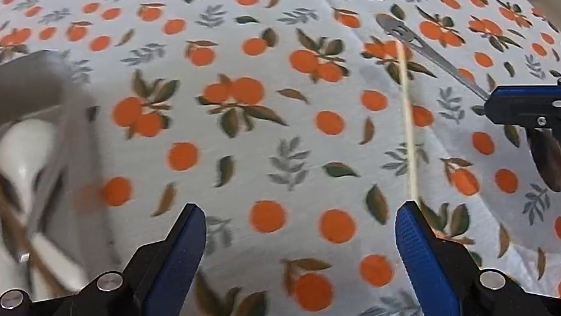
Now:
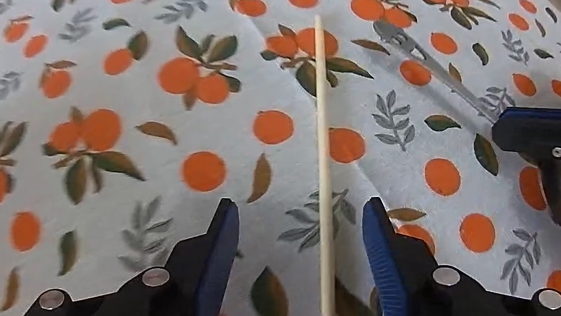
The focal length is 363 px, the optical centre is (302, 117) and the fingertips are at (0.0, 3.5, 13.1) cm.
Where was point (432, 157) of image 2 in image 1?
[476, 130]
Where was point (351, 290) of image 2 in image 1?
[428, 205]
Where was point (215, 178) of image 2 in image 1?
[338, 128]
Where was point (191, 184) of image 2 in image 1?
[322, 130]
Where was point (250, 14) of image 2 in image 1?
[350, 26]
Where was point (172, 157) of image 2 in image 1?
[306, 112]
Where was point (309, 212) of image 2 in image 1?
[400, 153]
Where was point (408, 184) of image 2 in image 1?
[461, 145]
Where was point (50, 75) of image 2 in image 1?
[195, 49]
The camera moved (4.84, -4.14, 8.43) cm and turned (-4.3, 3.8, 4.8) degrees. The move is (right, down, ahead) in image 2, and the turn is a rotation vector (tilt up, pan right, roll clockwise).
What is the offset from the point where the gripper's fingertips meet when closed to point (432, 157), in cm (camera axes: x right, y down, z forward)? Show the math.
In image 1: (476, 130)
Lens distortion: noticeable, but triangulation still works here
With the camera's turn undone = (476, 130) rotated by (4.3, -3.8, -4.8) degrees = (447, 90)
Disparity in y = 90 - 157 = -67 px
Pixels from centre = 90 - 117 = -27 px
Depth = (focal length × move down - pixels from centre × move ahead) / disparity = (363 × (-4.14) - (-27) × 8.43) / (-67) = (-1502.82 - (-227.61)) / (-67) = -1275.21 / (-67) = 19.0 cm
Right of the camera ≈ 7.2 cm
Down from the camera ≈ 2.2 cm
Offset = (right, down, depth) - fingertips = (7.2, 2.2, 19.0) - (0.0, 3.5, 13.1) = (7.2, -1.3, 5.9) cm
Would closing now pinch that exact spot? no
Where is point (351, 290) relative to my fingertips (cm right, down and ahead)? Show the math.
In image 1: (428, 205)
Lens distortion: too large to triangulate
Estimated depth ≈ 14.1 cm
Right of the camera ≈ 2.1 cm
Down from the camera ≈ 7.4 cm
Offset = (right, down, depth) - fingertips = (2.1, 7.4, 14.1) - (0.0, 3.5, 13.1) = (2.1, 3.9, 1.0) cm
Would closing now pinch that exact spot? no
